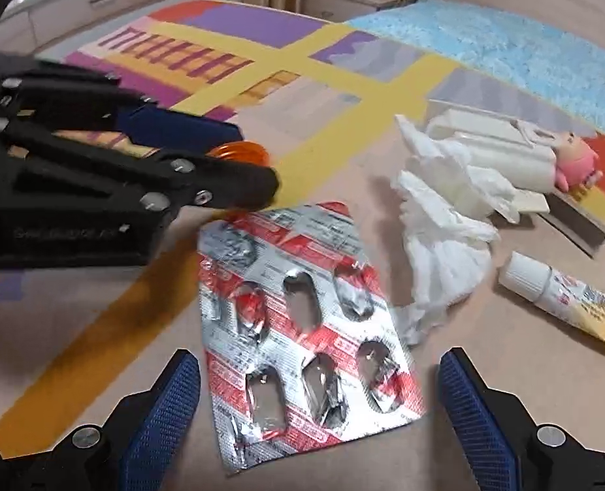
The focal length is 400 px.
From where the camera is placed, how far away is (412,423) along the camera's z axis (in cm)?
10.9

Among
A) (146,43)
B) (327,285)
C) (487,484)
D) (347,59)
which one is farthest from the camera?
(146,43)

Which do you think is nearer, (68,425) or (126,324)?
(68,425)

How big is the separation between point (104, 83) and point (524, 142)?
0.186m

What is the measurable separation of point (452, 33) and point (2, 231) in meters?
1.276

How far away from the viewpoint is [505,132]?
16.0 cm

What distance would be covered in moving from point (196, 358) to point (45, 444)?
65mm

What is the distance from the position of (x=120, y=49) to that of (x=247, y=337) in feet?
0.983

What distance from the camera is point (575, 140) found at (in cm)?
16.0

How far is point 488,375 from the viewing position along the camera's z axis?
0.384 ft

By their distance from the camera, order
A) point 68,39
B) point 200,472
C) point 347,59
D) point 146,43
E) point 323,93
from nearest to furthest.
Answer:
1. point 200,472
2. point 323,93
3. point 347,59
4. point 146,43
5. point 68,39

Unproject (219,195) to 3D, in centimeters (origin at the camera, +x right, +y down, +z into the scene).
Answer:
(-2.8, -1.7, 13.5)

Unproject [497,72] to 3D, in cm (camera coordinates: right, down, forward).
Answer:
(48.0, -43.8, 85.4)

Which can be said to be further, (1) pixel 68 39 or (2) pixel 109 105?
(1) pixel 68 39

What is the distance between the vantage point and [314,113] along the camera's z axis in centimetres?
21.0

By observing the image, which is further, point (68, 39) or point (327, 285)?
point (68, 39)

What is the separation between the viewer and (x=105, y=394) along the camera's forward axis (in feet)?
0.383

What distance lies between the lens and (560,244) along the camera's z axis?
0.150 metres

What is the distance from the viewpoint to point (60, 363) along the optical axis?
0.406 ft

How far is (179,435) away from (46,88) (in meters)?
0.129

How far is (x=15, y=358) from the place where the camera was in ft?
0.407

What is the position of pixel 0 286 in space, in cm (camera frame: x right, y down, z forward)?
(-13.9, 1.7, 14.5)

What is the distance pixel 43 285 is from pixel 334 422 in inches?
5.12
